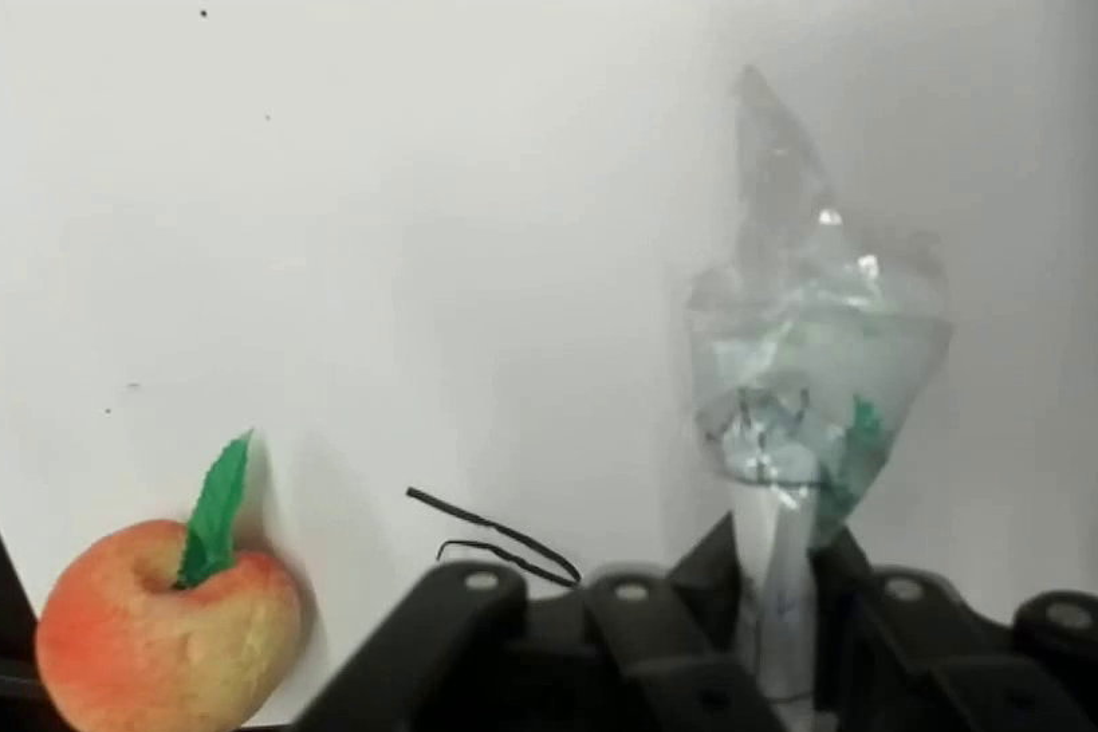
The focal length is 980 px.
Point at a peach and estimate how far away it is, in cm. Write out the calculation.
Position in the image: (162, 649)
Edge pixels: (45, 602), (282, 681)
Size in pixels = √((282 − 45)² + (681 − 602)²) = 250 px
True size ≈ 7.5 cm
Distance = focal length × true size ÷ size in pixels = 980 × 7.5 ÷ 250 = 29.4 cm
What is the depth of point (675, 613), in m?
0.119
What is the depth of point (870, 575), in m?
0.134
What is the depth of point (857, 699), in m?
0.129
